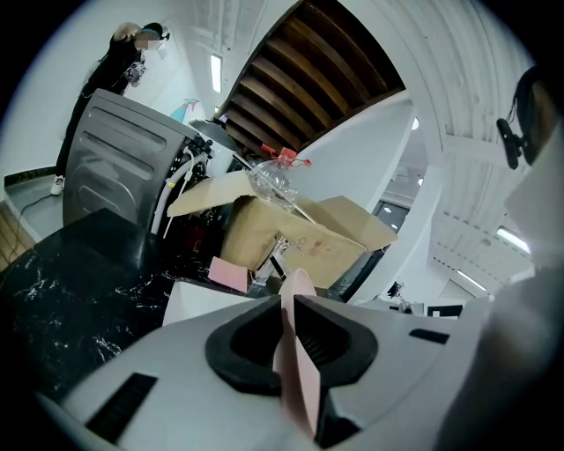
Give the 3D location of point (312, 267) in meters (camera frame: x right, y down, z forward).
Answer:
(0.115, 0.158, 0.519)

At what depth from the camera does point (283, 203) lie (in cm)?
54.5

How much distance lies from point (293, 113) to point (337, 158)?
868 millimetres

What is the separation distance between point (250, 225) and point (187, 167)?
0.315 meters

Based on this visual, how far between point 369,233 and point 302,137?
1.725 meters

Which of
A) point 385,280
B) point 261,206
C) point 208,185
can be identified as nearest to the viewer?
point 261,206

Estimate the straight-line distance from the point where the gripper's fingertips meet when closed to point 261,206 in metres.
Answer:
0.281

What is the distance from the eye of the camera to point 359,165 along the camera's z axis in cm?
104.1

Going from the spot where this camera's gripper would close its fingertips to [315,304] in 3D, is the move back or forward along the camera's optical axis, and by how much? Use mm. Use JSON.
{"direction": "back", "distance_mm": 22}

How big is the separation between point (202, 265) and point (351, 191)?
1121 mm

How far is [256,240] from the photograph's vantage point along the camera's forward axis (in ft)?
1.299

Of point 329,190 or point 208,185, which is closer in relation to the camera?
point 208,185

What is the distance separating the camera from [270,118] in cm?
153.3

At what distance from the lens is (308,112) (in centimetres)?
131.6

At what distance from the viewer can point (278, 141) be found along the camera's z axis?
1881 mm

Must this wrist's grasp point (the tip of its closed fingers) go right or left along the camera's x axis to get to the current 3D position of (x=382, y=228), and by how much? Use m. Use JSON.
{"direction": "right", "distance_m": 0.566}

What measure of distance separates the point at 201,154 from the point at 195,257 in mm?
452

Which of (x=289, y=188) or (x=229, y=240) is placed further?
(x=289, y=188)

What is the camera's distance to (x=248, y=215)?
378mm

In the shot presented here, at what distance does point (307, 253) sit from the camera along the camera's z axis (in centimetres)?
47.0

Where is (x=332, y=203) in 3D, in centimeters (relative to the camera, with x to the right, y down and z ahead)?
(36.8, -18.5, 96.4)

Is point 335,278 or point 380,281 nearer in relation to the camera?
point 335,278

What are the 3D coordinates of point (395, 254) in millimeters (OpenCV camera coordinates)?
(1253, 291, 1233)

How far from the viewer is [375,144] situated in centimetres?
95.8

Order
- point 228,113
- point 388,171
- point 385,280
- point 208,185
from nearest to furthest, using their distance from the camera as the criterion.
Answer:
point 208,185 → point 388,171 → point 385,280 → point 228,113

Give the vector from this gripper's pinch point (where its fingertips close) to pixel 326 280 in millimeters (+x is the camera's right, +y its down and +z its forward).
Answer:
(199, 202, 499)
